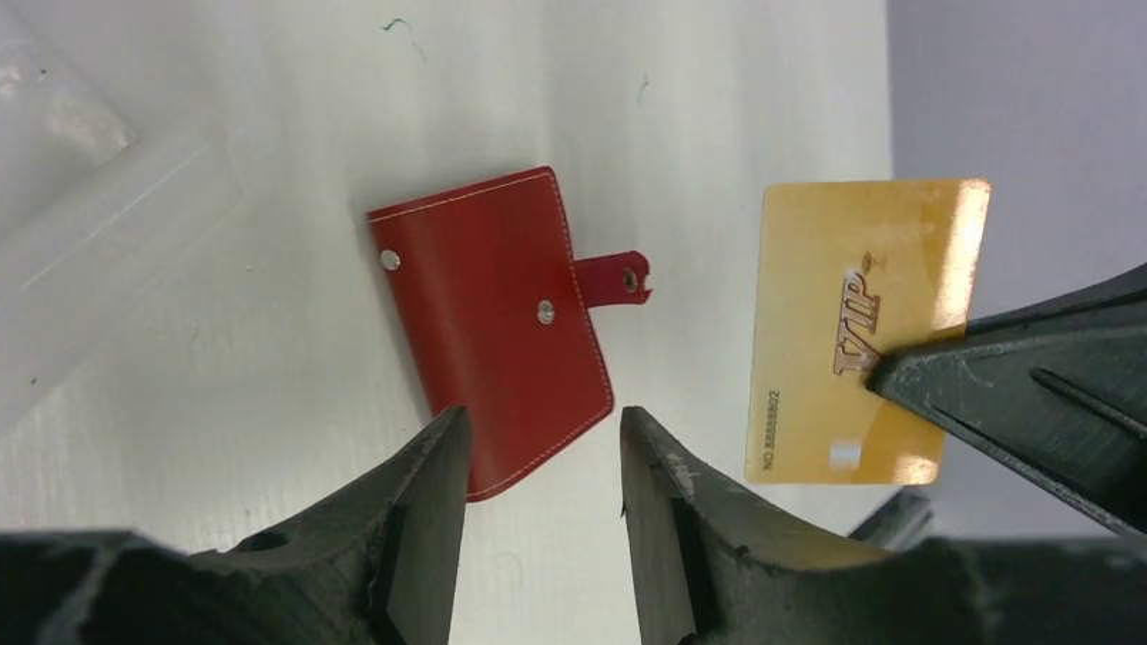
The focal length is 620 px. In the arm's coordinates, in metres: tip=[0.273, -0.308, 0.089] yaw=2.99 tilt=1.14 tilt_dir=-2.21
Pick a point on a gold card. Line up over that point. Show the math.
Gold card: at (868, 242)
Spot straight below the gripper: (379, 408)
Offset right in the picture ≈ 0.058 m
Offset up in the picture ≈ 0.043 m
Picture right, in the arm's axes = (cos(yaw), sin(yaw)) = (cos(2.99), sin(2.99)) = (-0.989, 0.151)
Picture up, in the arm's axes = (-sin(yaw), cos(yaw)) = (-0.151, -0.989)
Move = offset right × picture right + offset up × picture up = 0.058 × (-0.989, 0.151) + 0.043 × (-0.151, -0.989) = (-0.064, -0.034) m
Target = tip + move = (0.273, -0.308) + (-0.064, -0.034) = (0.209, -0.342) m
Length of the move = √((-0.064)² + (-0.034)²) = 0.072 m
Lined up already (within 0.02 m)? 0.072 ≥ 0.02, so no
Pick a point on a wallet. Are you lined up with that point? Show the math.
Wallet: at (495, 291)
Spot straight below the gripper: (379, 408)
Offset right in the picture ≈ 0.034 m
Offset up in the picture ≈ 0.040 m
Picture right, in the arm's axes = (cos(yaw), sin(yaw)) = (cos(2.99), sin(2.99)) = (-0.989, 0.151)
Picture up, in the arm's axes = (-sin(yaw), cos(yaw)) = (-0.151, -0.989)
Move = offset right × picture right + offset up × picture up = 0.034 × (-0.989, 0.151) + 0.040 × (-0.151, -0.989) = (-0.040, -0.034) m
Target = tip + move = (0.273, -0.308) + (-0.040, -0.034) = (0.233, -0.342) m
Length of the move = √((-0.040)² + (-0.034)²) = 0.052 m
Lined up (within 0.02 m)? 0.052 ≥ 0.02, so no
